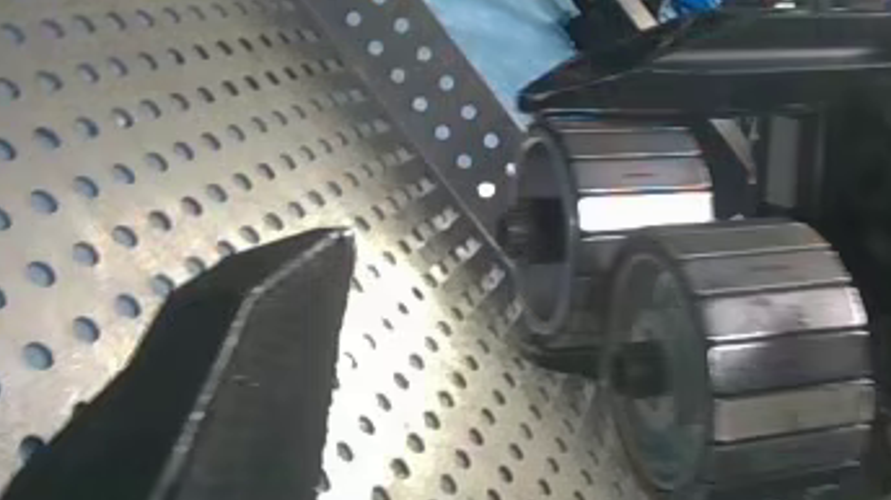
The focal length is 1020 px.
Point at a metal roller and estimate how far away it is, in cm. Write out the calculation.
Location: (736, 356)
Edges: (721, 222), (750, 498)
Size in the image = √((750 − 721)² + (498 − 222)²) = 278 px
Physical size ≈ 3.3 cm
Distance from the camera = focal length × physical size / size in the image = 1020 × 3.3 / 278 = 12.1 cm
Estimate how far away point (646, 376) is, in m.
0.127
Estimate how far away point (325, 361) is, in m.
0.095
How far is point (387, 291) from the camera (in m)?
0.313
